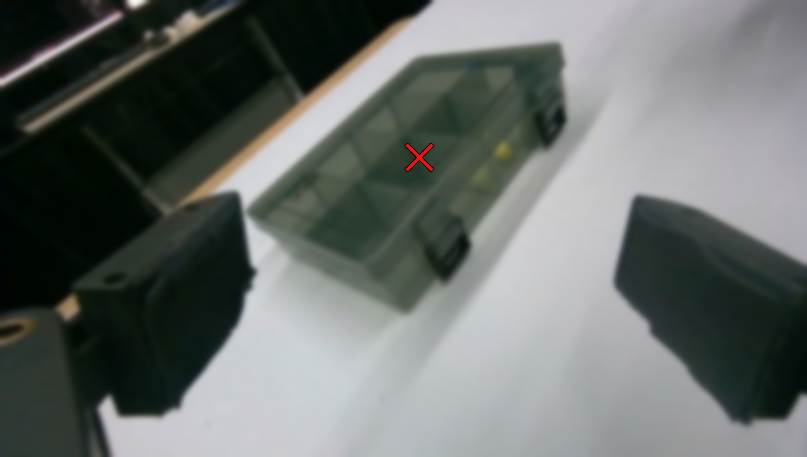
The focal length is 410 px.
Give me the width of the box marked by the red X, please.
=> 20.7 cm.
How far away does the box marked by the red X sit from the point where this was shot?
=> 27.5 cm.
